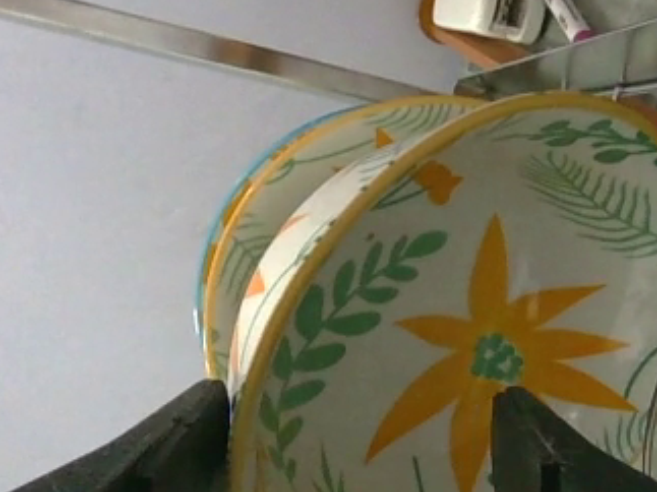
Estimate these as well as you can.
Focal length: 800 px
> So how far away from us is the surface at (88, 171) in this picture? Roughly is fine. Write numbers in words.
sixty-two centimetres
> So how far away from us is the surface at (369, 206) in this picture? Roughly is fine. Write numbers in words.
fourteen centimetres
> So how far away from us is the surface at (285, 415) in this picture? Roughly is fine. Write numbers in words.
fourteen centimetres
> So how far away from us is the surface at (39, 249) in this picture? Roughly is fine. Write numbers in words.
sixty-four centimetres
> So how far away from us is the surface at (495, 25) in this picture? Roughly is fine. Write numbers in words.
forty-two centimetres
> So how far away from us is the surface at (29, 51) in this picture? Roughly is fine. Write numbers in words.
fifty-eight centimetres
